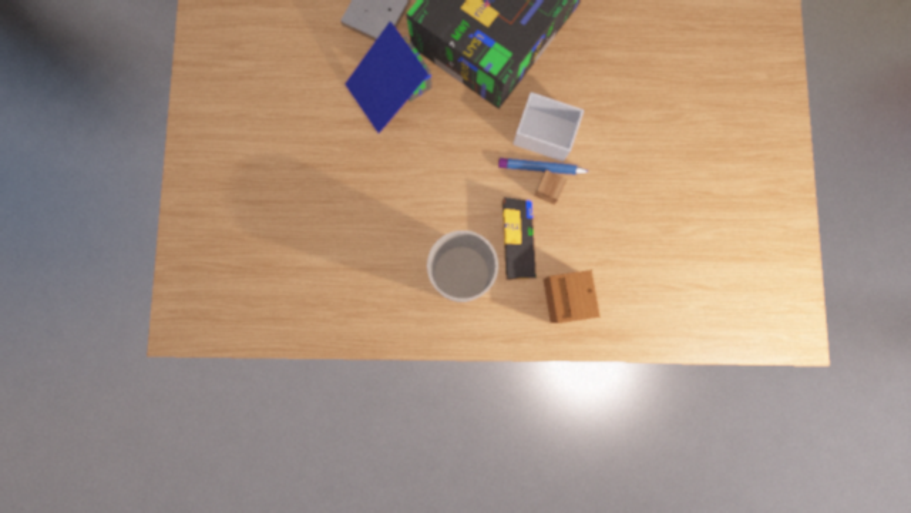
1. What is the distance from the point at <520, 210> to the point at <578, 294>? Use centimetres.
16
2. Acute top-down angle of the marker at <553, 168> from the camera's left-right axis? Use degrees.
6
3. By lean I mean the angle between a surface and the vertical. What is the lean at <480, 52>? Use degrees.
90
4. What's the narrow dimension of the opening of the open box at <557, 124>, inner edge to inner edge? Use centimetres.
7
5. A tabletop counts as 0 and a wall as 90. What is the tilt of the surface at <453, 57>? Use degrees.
89
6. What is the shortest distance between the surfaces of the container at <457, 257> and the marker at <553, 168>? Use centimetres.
14
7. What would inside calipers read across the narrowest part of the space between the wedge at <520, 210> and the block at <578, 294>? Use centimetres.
1
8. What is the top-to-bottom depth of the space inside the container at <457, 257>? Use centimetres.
12
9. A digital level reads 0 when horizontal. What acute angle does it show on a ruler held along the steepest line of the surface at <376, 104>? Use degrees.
40
